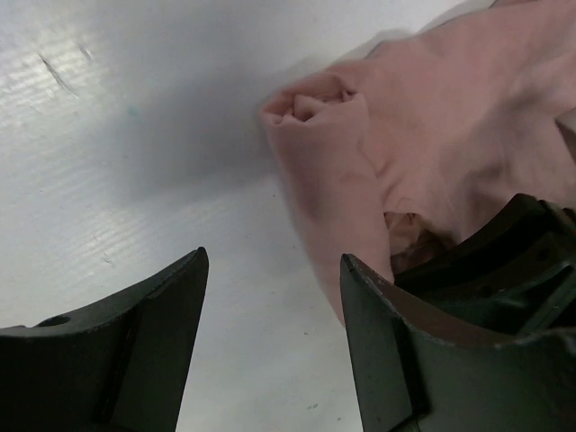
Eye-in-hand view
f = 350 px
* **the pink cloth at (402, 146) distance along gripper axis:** 9.6 centimeters
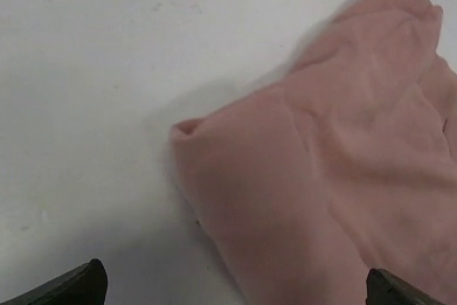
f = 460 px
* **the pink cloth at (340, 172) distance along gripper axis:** 10.0 centimeters
